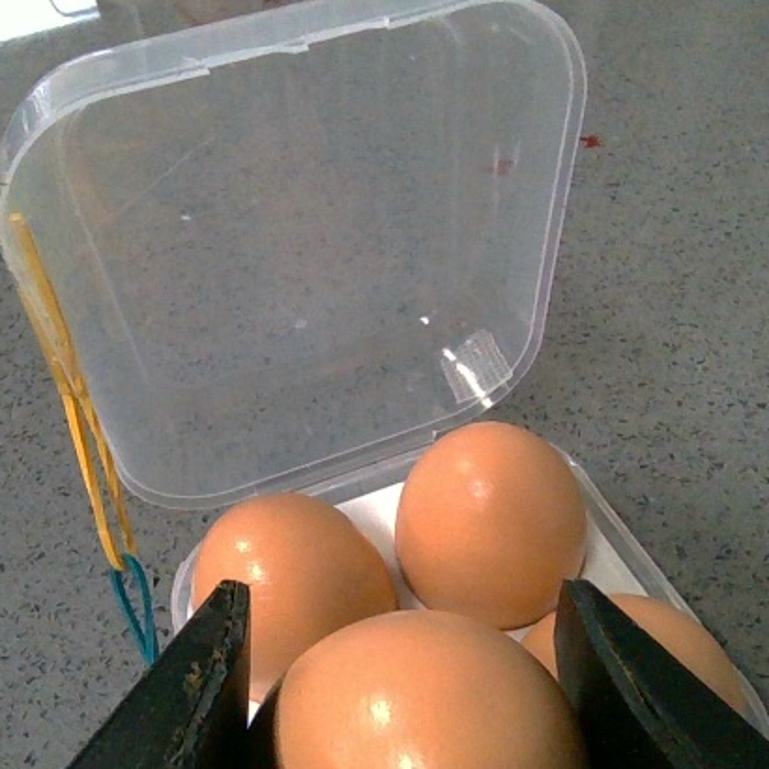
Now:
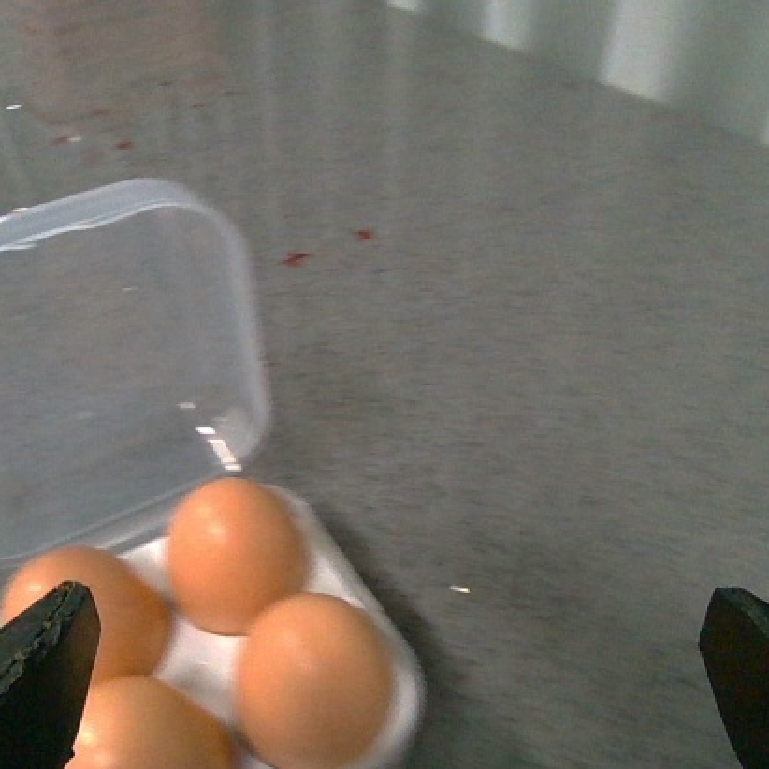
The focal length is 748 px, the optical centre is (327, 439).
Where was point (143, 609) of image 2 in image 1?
[373, 586]
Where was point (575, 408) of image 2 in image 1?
out of view
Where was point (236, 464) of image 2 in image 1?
[482, 404]
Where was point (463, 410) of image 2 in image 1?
[738, 361]
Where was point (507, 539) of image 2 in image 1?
out of view
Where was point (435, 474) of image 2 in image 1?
[707, 439]
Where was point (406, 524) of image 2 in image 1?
[674, 501]
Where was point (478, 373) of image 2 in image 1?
[754, 315]
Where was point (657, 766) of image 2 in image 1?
out of view
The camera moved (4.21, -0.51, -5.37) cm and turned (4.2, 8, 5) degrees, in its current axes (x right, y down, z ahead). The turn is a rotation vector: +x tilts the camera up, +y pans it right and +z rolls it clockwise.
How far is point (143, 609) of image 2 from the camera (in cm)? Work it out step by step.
In image 1: (373, 586)
Lens distortion: small
Without the rotation = (373, 586) rotated by (-4.2, -8, -5) degrees = (284, 644)
Shift in x = 284 − 143 = 141 px
Pixels from centre = 284 − 327 = -43 px
Depth = (focal length × move right − pixels from centre × move ahead) / shift = (748 × 4.21 − (-43) × (-5.37)) / 141 = (3149.08 − 230.91) / 141 = 2918.17 / 141 = 20.7 cm
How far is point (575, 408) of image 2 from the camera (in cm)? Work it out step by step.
In image 1: out of view, so can't triangulate
Estimated depth ≈ 32.0 cm
